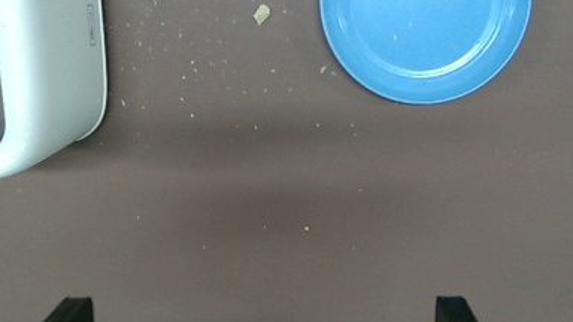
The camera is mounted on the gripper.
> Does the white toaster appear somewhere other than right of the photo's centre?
yes
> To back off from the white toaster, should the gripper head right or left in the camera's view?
right
